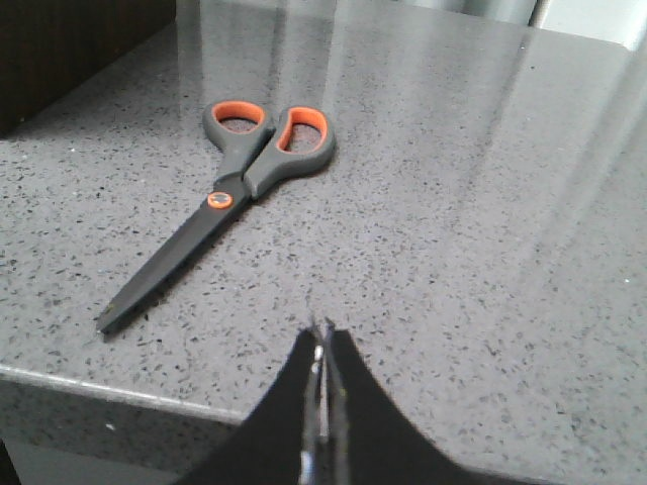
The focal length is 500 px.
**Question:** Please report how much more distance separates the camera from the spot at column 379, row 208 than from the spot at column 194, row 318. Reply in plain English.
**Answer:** Roughly 7.6 centimeters farther from the camera.

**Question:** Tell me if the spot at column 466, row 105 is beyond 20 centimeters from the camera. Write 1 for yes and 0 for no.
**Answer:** 1

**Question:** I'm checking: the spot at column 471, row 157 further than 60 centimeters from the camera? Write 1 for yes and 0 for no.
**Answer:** 0

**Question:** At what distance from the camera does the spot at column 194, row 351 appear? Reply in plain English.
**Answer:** The spot at column 194, row 351 sits about 17.3 centimeters away.

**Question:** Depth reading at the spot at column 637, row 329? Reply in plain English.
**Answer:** Somewhere near 22.0 centimeters.

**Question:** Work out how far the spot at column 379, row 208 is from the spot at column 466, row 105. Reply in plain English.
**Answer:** That's roughly 19.3 centimeters.

